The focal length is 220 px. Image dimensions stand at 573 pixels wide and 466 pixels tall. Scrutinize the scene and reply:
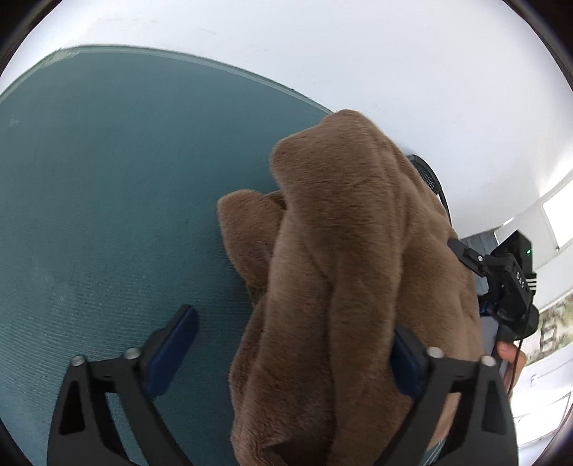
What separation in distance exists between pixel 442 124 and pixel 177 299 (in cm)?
77.6

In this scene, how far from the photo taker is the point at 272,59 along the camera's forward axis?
0.339 meters

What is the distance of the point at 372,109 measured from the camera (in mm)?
461

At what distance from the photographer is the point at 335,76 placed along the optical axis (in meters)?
0.379

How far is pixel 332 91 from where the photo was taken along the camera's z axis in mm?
417

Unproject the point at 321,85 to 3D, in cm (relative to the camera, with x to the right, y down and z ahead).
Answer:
(8.5, -35.6, 40.0)

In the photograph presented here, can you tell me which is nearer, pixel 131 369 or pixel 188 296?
pixel 131 369

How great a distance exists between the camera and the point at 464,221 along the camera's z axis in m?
0.951

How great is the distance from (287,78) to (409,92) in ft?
1.048

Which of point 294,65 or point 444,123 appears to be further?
point 444,123

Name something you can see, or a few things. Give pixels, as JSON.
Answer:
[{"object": "plush brown garment", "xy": [340, 287]}, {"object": "teal mat", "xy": [107, 197]}, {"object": "white bench", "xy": [358, 54]}]

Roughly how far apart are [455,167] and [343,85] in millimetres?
590

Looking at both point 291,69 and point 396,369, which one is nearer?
point 396,369

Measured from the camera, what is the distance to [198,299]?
129 mm

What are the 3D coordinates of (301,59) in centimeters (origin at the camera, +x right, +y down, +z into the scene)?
(3.6, -38.2, 34.1)

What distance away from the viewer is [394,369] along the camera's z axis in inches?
3.03

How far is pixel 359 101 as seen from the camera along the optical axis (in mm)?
441

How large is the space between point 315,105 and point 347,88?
95 millimetres
